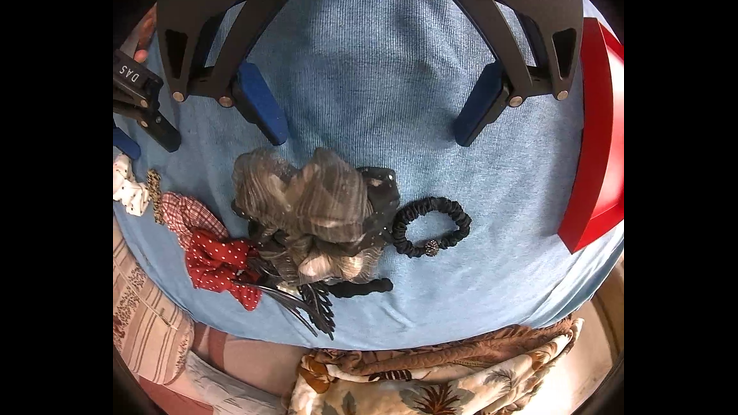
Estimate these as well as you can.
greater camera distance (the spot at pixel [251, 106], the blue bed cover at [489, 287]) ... The blue bed cover at [489, 287].
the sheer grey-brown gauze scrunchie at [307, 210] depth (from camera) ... 6.6 cm.
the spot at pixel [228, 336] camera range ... 34.2 cm.
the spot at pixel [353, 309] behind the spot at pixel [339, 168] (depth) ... 14.1 cm.
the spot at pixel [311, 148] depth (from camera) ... 11.0 cm.
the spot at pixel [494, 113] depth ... 6.9 cm.
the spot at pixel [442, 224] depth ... 13.9 cm.
